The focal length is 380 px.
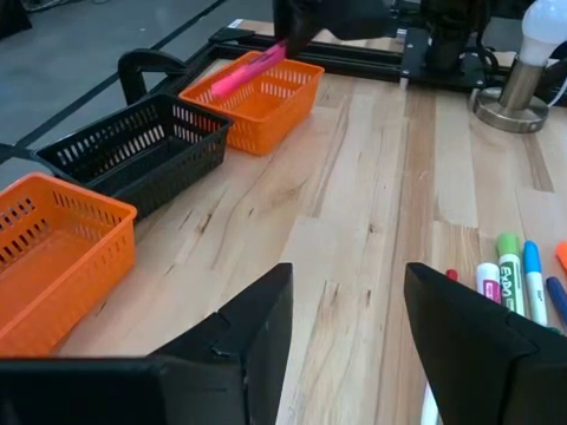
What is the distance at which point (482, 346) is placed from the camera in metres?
0.06

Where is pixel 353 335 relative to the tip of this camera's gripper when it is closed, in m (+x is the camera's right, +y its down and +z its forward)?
(0.033, 0.073, 0.175)

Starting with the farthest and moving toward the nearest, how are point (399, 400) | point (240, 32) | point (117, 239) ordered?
point (240, 32) → point (117, 239) → point (399, 400)

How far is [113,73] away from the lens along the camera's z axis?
2.61 meters

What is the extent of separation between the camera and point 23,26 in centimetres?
311.3

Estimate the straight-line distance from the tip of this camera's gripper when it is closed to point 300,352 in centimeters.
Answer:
18.7

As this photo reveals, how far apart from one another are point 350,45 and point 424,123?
0.779 ft

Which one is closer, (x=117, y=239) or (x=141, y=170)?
(x=117, y=239)

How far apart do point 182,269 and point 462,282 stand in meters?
0.24

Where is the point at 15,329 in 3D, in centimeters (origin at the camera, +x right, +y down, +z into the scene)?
(-15.8, 7.0, 24.0)

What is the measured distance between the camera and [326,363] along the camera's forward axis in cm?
26.9

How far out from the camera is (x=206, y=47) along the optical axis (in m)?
0.64

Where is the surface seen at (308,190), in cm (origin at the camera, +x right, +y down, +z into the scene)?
(2.8, -2.3, 40.4)

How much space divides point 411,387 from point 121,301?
0.750ft

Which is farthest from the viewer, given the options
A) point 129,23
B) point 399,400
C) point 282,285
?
point 129,23

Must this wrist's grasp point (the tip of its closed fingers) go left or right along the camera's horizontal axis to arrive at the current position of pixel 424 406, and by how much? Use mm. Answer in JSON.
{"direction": "right", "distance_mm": 72}

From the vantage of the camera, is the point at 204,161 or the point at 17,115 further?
the point at 17,115

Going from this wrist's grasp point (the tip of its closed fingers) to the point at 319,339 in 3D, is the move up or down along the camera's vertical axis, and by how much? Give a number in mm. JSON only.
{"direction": "down", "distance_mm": 74}

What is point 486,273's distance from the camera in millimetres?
299

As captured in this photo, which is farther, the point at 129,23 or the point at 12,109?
the point at 129,23

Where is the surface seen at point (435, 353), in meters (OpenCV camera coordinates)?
(0.035, 0.032, 0.084)

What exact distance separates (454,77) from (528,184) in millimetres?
225

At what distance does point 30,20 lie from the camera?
3293 mm

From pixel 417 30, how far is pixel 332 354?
61.5 cm

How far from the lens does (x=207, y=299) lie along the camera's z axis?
1.022 ft

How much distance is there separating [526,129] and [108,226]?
0.50m

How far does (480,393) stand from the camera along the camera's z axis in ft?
0.21
